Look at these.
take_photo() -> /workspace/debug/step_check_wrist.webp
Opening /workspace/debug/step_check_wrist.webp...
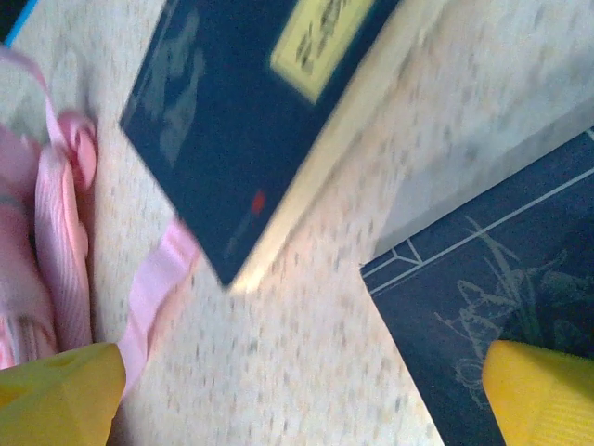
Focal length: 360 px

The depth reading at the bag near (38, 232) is 9.2 inches.
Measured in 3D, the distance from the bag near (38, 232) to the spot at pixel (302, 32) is 8.5 inches.
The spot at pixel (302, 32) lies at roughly 4.8 inches from the camera.
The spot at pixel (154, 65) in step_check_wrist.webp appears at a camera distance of 7.2 inches.
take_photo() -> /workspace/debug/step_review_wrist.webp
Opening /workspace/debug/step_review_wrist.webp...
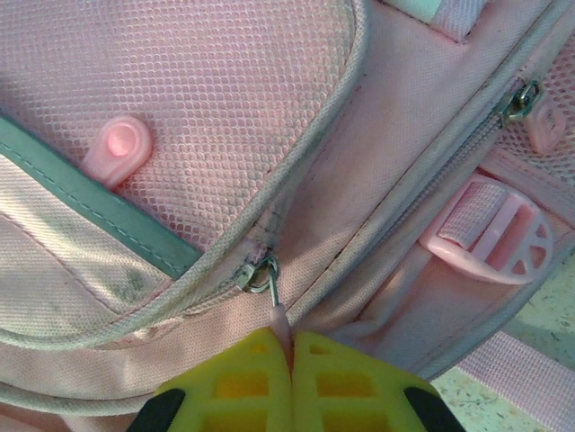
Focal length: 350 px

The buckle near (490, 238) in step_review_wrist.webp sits 3.9 inches from the camera.
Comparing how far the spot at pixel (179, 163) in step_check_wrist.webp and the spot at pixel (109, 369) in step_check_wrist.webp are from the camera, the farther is the spot at pixel (179, 163) in step_check_wrist.webp.
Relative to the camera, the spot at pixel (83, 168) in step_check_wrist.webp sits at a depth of 9.0 inches.
